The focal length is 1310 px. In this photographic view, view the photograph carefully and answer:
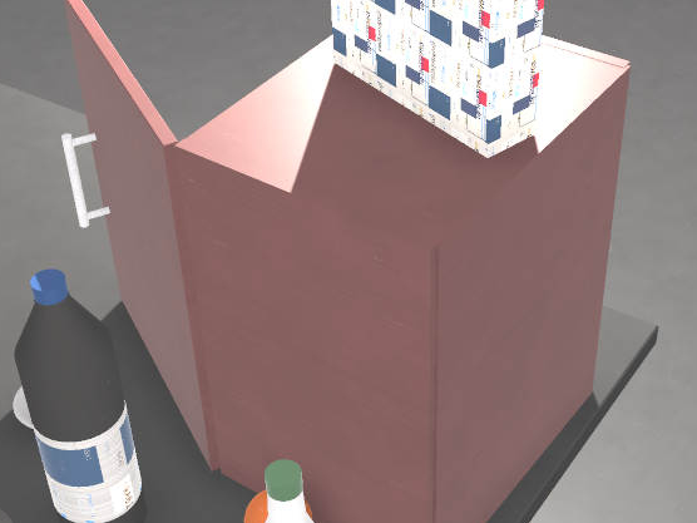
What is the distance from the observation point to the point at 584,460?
2.463 metres

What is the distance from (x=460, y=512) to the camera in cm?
122.7

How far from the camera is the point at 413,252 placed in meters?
0.996

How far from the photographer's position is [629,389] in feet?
8.551

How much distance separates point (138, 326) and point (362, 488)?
424 mm

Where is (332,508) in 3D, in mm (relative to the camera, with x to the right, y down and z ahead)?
(-15, 239, 1265)

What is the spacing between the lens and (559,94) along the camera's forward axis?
3.759ft

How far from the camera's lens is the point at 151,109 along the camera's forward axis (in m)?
1.151

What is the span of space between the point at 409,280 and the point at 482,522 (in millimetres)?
374

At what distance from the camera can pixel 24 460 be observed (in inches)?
54.47

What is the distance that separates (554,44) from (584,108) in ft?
0.360

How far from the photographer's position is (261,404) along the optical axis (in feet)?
4.074

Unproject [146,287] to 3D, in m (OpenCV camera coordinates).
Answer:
(-0.216, 0.028, 1.394)

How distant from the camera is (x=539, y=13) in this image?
1.024 m

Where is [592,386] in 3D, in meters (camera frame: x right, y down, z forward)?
(0.265, 0.136, 1.428)
